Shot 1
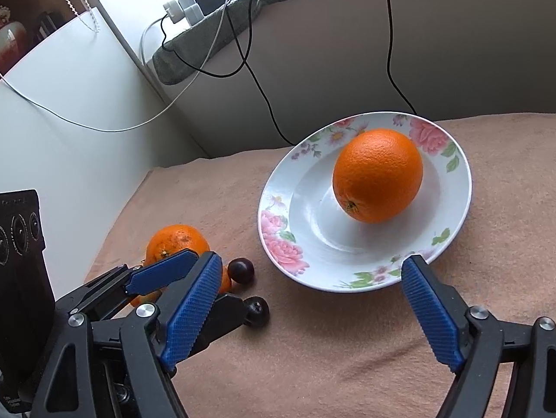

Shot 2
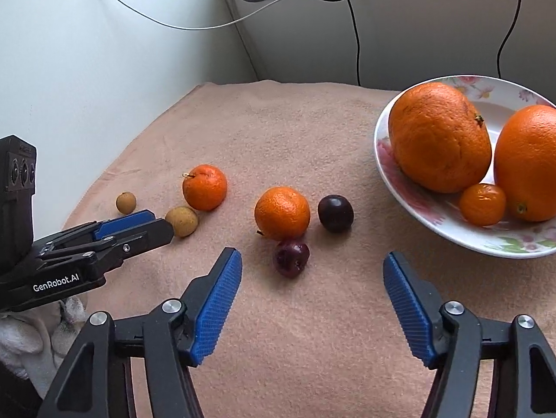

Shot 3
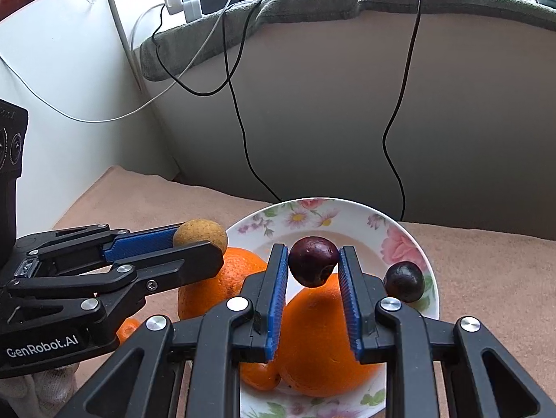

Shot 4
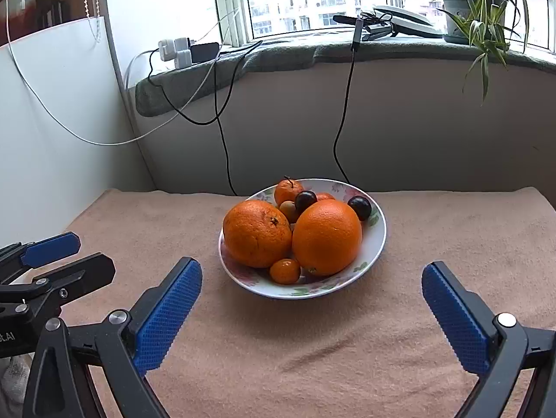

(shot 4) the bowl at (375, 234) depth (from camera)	26.3 cm.
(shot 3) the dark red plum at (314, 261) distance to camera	11.1 cm.
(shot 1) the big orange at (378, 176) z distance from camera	16.5 cm.
